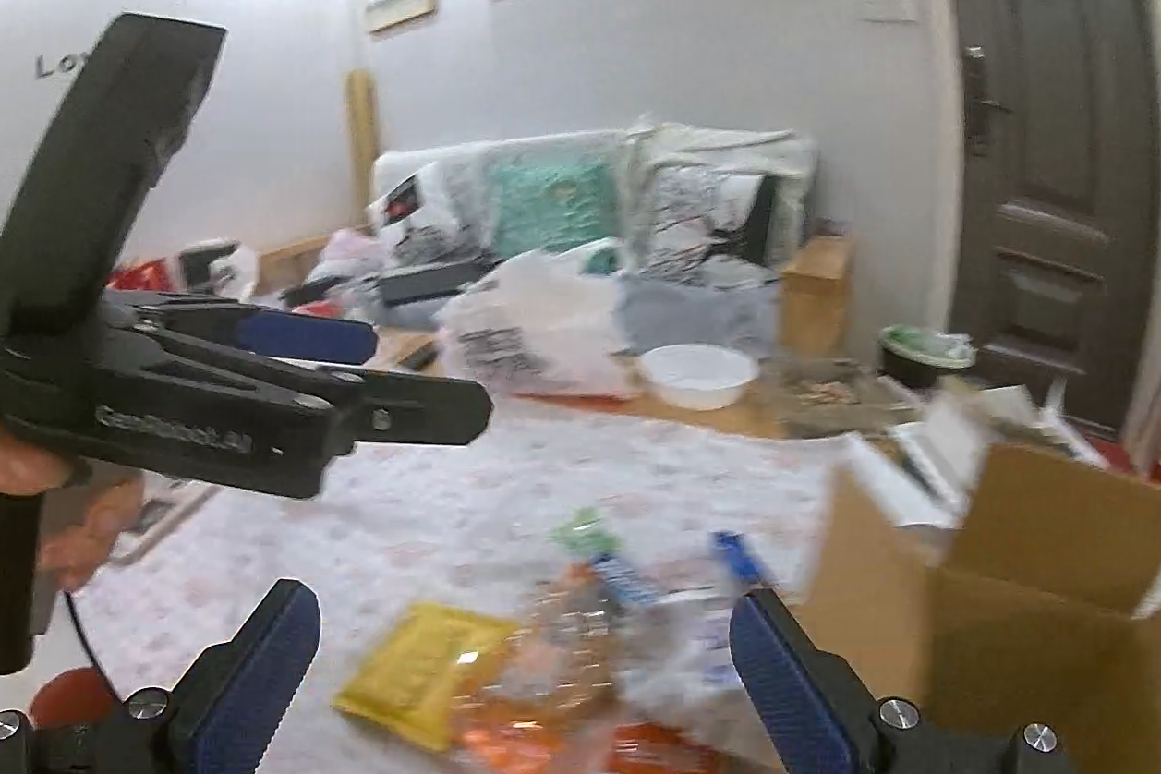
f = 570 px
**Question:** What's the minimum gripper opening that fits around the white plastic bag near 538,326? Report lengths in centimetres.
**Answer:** It measures about 20.8 cm.

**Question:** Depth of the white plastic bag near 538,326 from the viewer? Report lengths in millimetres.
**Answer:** Maybe 620 mm.

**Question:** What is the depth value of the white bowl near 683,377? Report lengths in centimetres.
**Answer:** The camera is 68.0 cm from the white bowl near 683,377.

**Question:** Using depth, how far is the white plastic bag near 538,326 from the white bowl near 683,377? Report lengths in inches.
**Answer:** 7.7 in

